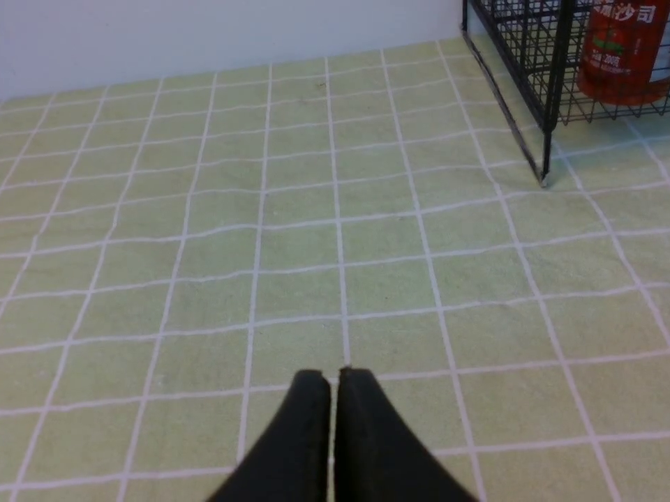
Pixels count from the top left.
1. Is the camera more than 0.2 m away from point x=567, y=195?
Yes.
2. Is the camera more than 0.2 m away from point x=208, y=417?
Yes.
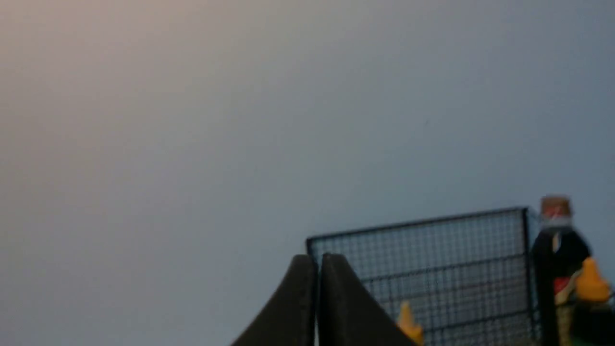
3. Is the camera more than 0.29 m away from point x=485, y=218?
Yes.
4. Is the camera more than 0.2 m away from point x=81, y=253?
Yes.
